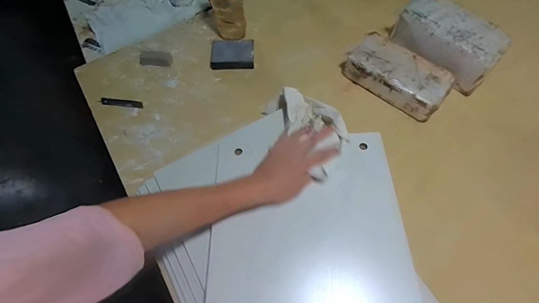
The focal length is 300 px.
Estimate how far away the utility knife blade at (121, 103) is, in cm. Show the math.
Opposite edges: (100, 101), (143, 105)
Actual size ≈ 9.7 cm
Size in the image = √((143 - 100)² + (105 - 101)²) = 43 px
Depth = focal length · actual size / size in the image = 300 · 9.7 / 43 = 67.7 cm
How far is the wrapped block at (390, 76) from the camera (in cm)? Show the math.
Opposite edges: (351, 47), (442, 102)
Actual size ≈ 22.8 cm
Size in the image = √((442 - 351)² + (102 - 47)²) = 106 px
Depth = focal length · actual size / size in the image = 300 · 22.8 / 106 = 64.5 cm
